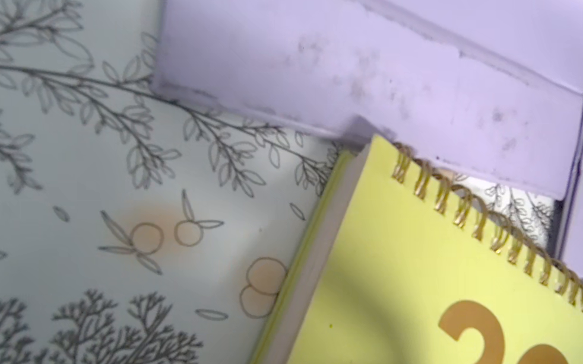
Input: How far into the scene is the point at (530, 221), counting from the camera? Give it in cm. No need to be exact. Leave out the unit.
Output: 14
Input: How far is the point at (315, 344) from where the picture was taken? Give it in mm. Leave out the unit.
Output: 94
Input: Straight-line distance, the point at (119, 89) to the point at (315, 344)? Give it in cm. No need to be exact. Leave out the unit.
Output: 7
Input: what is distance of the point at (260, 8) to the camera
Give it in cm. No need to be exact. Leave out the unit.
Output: 10
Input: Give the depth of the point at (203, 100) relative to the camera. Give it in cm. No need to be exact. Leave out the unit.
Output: 10
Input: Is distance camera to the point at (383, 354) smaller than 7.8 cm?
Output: No
